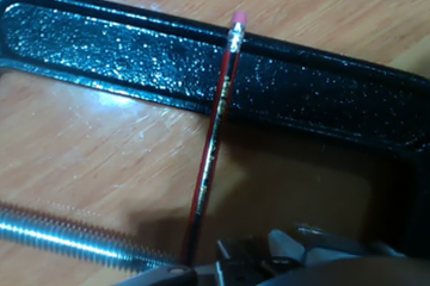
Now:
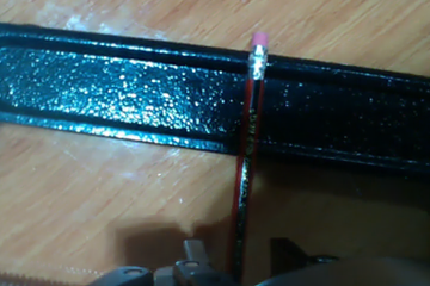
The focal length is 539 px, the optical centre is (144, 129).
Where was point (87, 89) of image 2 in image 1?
[87, 48]
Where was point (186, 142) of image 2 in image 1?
[168, 100]
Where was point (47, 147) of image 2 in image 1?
[47, 95]
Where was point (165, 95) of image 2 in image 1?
[154, 59]
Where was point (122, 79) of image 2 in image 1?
[118, 41]
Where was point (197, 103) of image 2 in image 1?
[181, 68]
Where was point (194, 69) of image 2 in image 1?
[181, 39]
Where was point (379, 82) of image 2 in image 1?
[336, 65]
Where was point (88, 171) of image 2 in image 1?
[81, 119]
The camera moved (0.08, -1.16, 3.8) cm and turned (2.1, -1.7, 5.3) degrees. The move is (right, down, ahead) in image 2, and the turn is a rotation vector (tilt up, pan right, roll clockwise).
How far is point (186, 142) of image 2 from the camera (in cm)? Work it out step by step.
Same point in image 1: (168, 100)
Lens distortion: small
With the camera's turn undone = (168, 100) rotated by (-2.1, 1.7, -5.3) degrees = (182, 117)
Disparity in y = 117 - 142 = -25 px
Pixels from centre = 117 - 129 = -12 px
Depth = (focal length * move down - pixels from centre * move ahead) / disparity = (539 * (-1.16) - (-12) * 3.8) / (-25) = (-625.24 - (-45.6)) / (-25) = -579.64 / (-25) = 23.2 cm
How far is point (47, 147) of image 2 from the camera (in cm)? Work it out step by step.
Same point in image 1: (47, 95)
Lens distortion: small
With the camera's turn undone = (47, 95) rotated by (-2.1, 1.7, -5.3) degrees = (62, 123)
Disparity in y = 123 - 147 = -24 px
Pixels from centre = 123 - 129 = -6 px
Depth = (focal length * move down - pixels from centre * move ahead) / disparity = (539 * (-1.16) - (-6) * 3.8) / (-24) = (-625.24 - (-22.8)) / (-24) = -602.44 / (-24) = 25.1 cm
